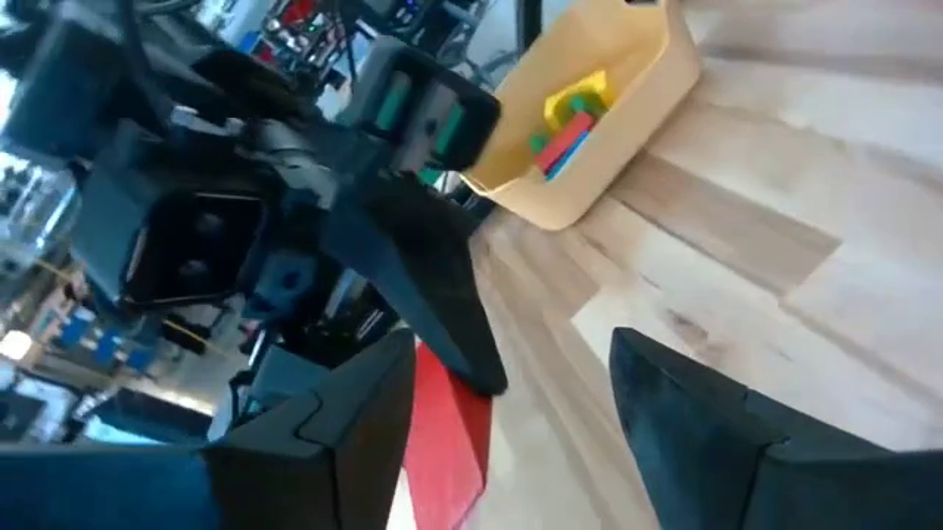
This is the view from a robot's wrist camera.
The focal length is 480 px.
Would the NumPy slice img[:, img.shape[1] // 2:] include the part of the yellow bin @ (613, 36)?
yes
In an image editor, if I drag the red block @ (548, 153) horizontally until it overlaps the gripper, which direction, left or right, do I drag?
left
